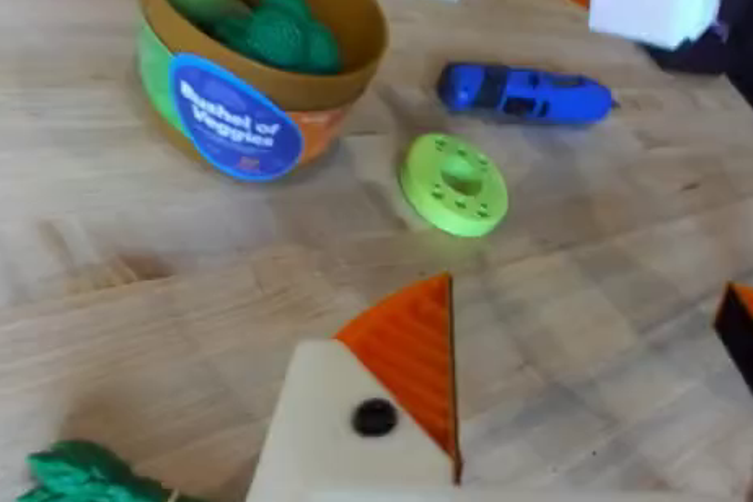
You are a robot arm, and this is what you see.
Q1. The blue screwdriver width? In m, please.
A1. Around 0.045 metres across.

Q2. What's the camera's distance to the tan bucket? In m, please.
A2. Close to 0.320 metres.

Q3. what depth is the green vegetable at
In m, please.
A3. Somewhere near 0.235 metres.

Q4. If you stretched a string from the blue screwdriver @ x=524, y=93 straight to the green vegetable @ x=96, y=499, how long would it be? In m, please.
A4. Just about 0.441 metres.

